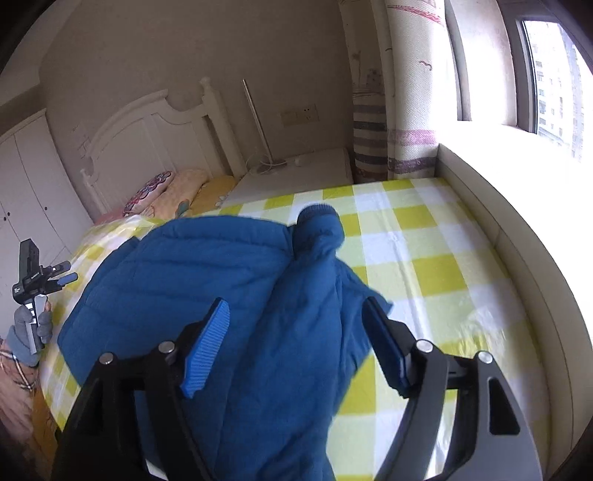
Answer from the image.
Q: distance between point (409,298) and the white bedside cabinet at (297,178) (inches)? Answer in a sentence.

The 3D distance between point (409,298) and the white bedside cabinet at (297,178) comes to 30.1 inches.

Give a pixel on the bed, and its distance along the optical axis in inches.

(437,259), 10.0 inches

At which pixel can you see the white headboard, and how far away, in inches?

(148,126), 40.6 inches

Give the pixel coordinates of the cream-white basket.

I can't see the cream-white basket here.

